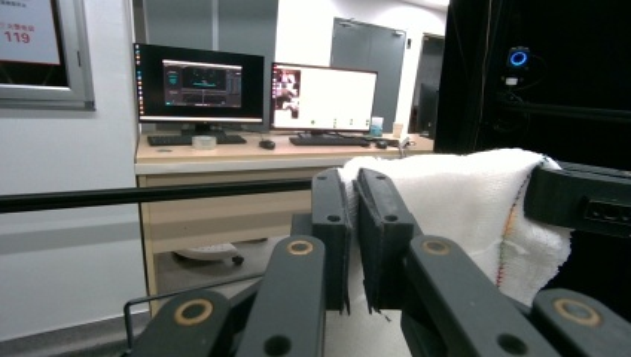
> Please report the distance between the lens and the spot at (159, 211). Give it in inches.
approximately 51.6 inches
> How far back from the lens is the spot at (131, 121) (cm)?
approximately 118.2 centimetres
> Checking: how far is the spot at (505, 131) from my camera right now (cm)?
approximately 146.3 centimetres
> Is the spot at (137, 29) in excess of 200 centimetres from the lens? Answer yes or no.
no
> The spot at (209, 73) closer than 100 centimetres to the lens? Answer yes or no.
no
